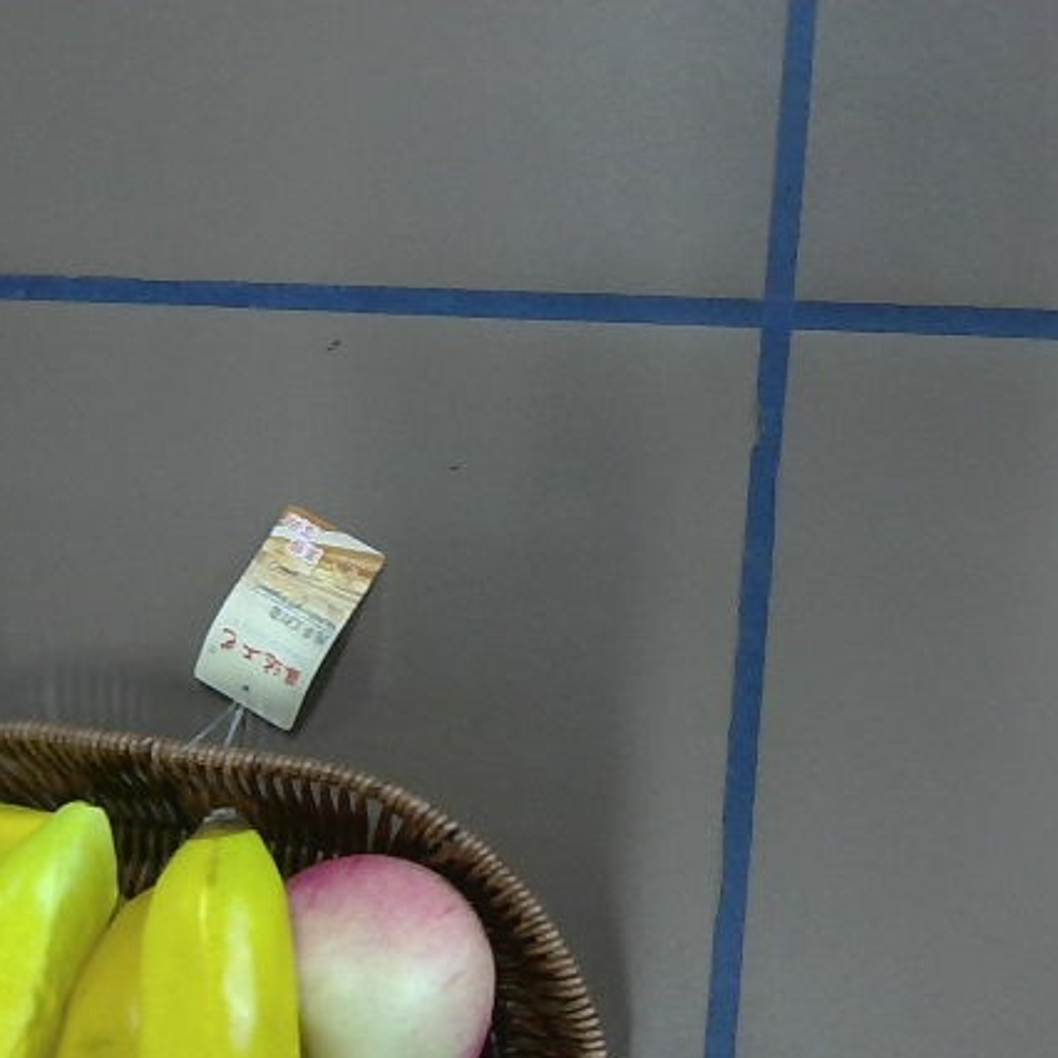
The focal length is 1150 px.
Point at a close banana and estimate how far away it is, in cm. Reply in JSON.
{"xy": [217, 1036], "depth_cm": 29.1}
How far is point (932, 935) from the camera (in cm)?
37.8
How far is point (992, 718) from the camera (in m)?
0.379
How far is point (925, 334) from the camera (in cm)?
39.0
